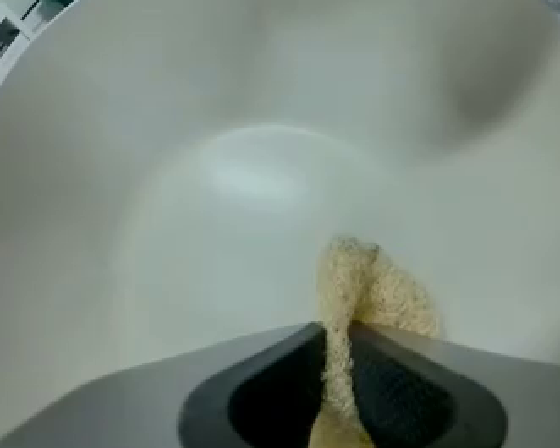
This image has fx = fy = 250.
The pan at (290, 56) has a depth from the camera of 12.5 centimeters.
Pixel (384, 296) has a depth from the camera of 11.8 centimeters.
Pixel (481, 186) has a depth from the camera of 10.3 centimeters.
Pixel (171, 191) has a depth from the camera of 16.4 centimeters.
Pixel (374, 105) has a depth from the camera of 12.4 centimeters.
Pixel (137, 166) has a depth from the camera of 16.1 centimeters.
